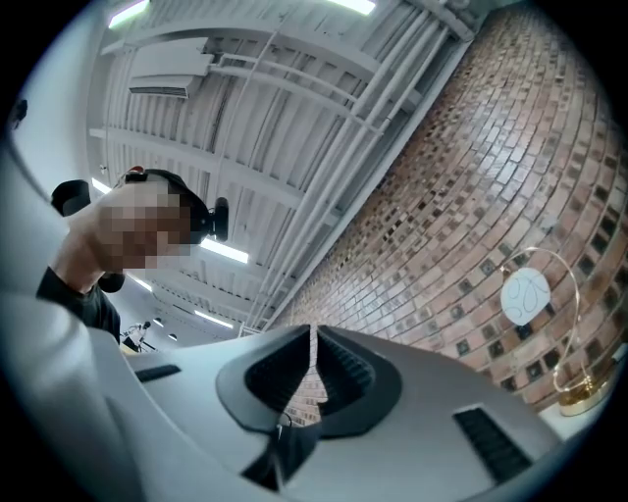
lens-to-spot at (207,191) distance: 1.87m
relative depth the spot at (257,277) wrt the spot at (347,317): 1.71m
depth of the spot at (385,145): 1.49m
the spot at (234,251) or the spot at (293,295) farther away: the spot at (293,295)
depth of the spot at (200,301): 3.73m
